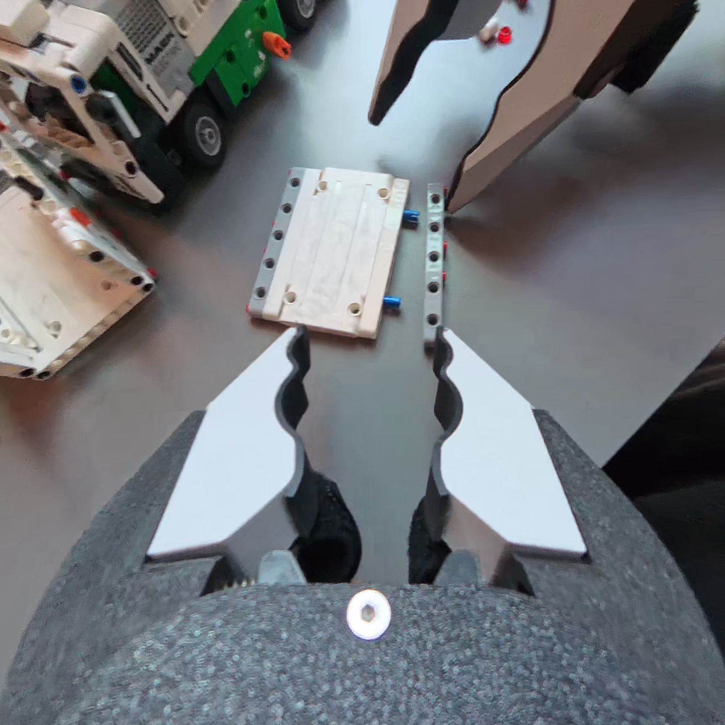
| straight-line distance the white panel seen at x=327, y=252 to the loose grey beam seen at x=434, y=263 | 0.05 m. |
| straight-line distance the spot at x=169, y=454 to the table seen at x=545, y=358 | 0.15 m. |
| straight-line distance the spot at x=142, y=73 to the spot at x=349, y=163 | 0.10 m. |
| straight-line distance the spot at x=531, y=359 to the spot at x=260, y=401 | 0.12 m. |
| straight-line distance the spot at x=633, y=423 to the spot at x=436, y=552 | 0.10 m. |
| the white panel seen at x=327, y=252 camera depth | 0.18 m. |
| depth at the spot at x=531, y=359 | 0.16 m. |
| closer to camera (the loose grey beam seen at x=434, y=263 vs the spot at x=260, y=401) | The spot at x=260, y=401. |
